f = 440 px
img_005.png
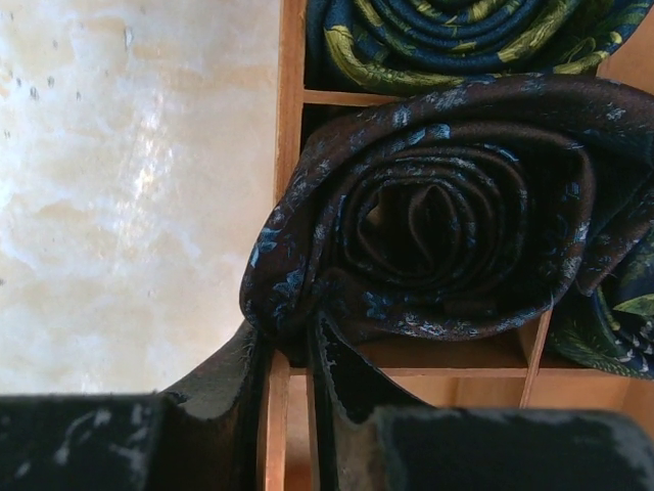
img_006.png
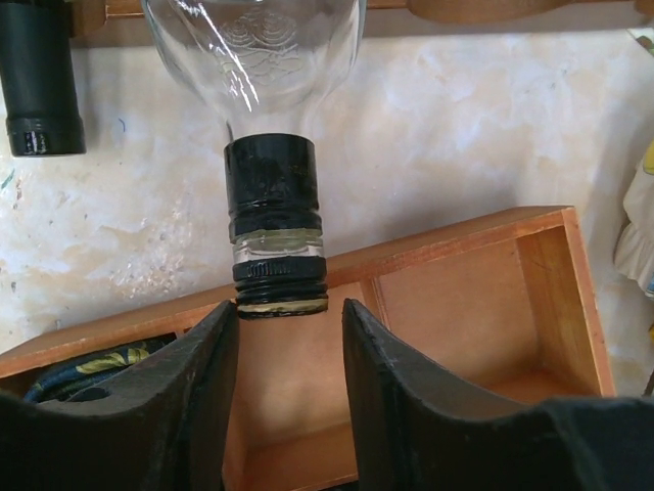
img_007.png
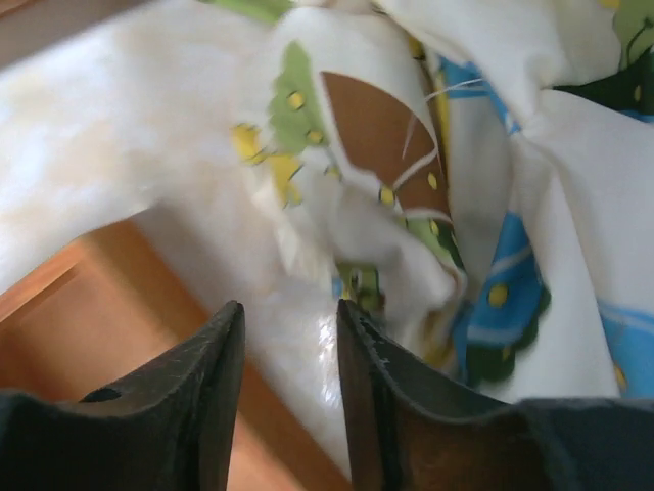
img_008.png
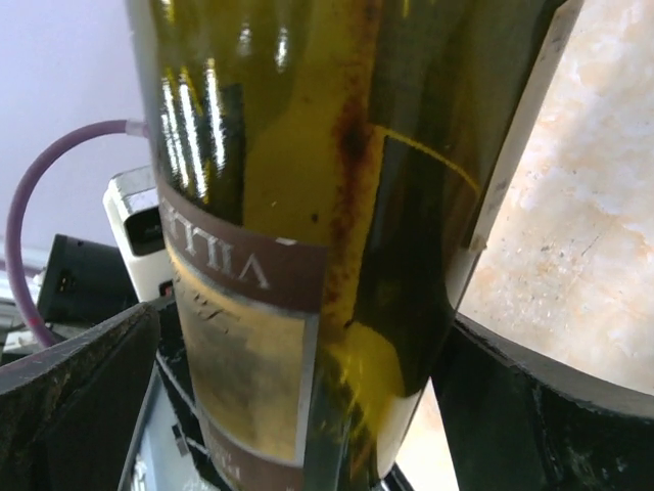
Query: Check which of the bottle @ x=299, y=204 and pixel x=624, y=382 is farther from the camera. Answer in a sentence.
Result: Checking the bottle @ x=299, y=204 against pixel x=624, y=382, the farther from the camera turns out to be pixel x=624, y=382.
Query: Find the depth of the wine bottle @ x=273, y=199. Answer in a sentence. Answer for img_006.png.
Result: The camera sees the wine bottle @ x=273, y=199 at a depth of 12.6cm.
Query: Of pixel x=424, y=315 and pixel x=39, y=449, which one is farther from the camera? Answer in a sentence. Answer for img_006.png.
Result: Given pixel x=39, y=449 and pixel x=424, y=315, the farther one from the lens is pixel x=424, y=315.
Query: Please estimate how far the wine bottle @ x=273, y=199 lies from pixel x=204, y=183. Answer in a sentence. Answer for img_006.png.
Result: The distance of the wine bottle @ x=273, y=199 from pixel x=204, y=183 is about 10.7cm.
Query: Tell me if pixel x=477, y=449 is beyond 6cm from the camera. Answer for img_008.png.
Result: yes
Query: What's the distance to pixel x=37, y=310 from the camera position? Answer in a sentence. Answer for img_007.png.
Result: The depth of pixel x=37, y=310 is 18.1cm.
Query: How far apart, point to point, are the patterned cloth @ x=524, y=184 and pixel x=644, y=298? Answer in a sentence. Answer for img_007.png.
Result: The patterned cloth @ x=524, y=184 and pixel x=644, y=298 are 3.3cm apart.
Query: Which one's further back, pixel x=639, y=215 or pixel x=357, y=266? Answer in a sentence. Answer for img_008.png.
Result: Of pixel x=639, y=215 and pixel x=357, y=266, the more distant from the viewpoint is pixel x=639, y=215.
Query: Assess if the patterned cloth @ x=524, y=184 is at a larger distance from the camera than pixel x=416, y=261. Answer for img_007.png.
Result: no
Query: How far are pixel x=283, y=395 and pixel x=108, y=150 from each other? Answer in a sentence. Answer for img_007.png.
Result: The direct distance between pixel x=283, y=395 and pixel x=108, y=150 works out to 13.1cm.
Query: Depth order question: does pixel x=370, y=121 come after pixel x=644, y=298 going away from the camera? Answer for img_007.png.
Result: yes
